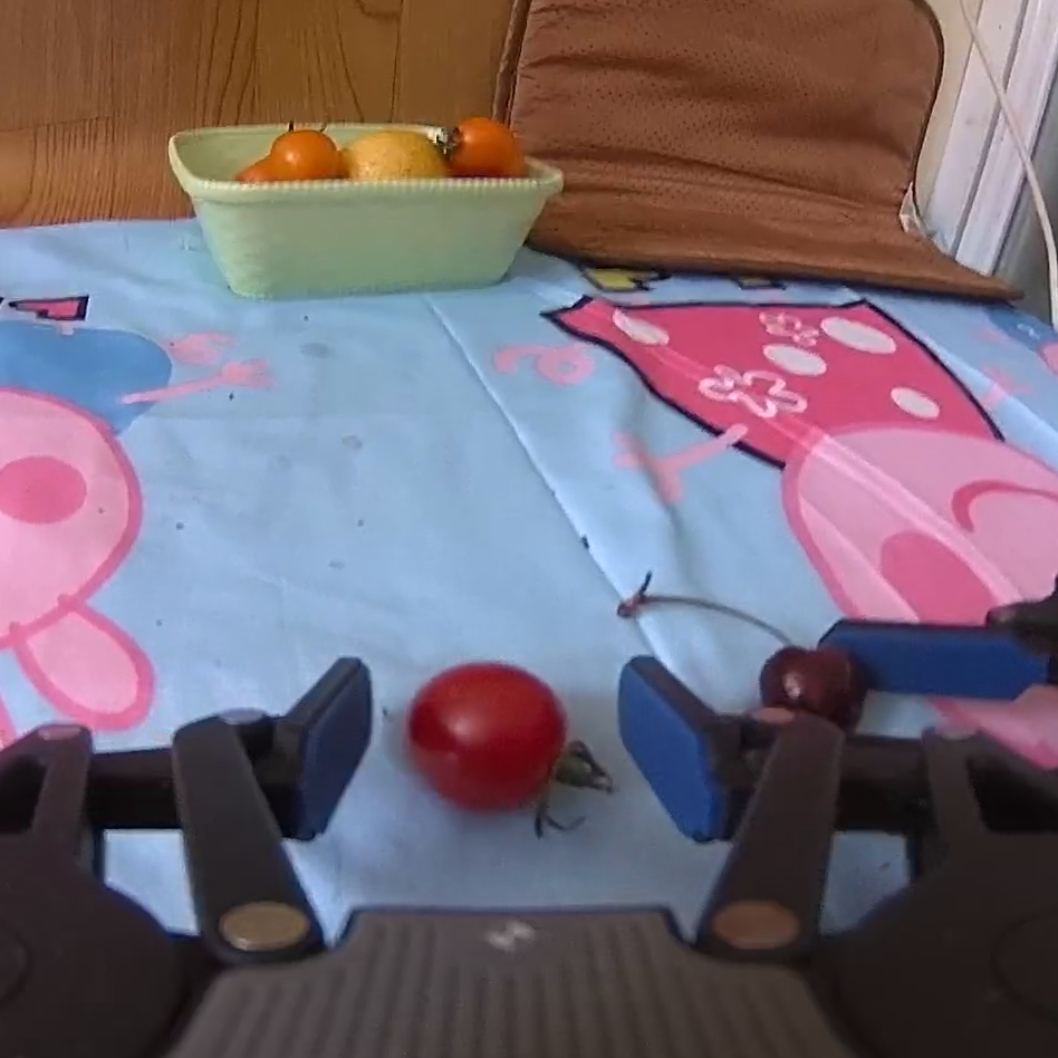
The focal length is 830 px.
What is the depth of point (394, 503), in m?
0.235
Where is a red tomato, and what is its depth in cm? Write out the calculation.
Position in the image: (486, 733)
Edges: (410, 704), (556, 767)
Size in the image = √((556 - 410)² + (767 - 704)²) = 159 px
Real size ≈ 3.0 cm
Distance from the camera = focal length × real size / size in the image = 830 × 3.0 / 159 = 15.7 cm
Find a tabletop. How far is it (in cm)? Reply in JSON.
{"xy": [323, 477], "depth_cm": 24.0}
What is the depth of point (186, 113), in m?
0.454
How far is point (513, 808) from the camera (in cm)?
15.9
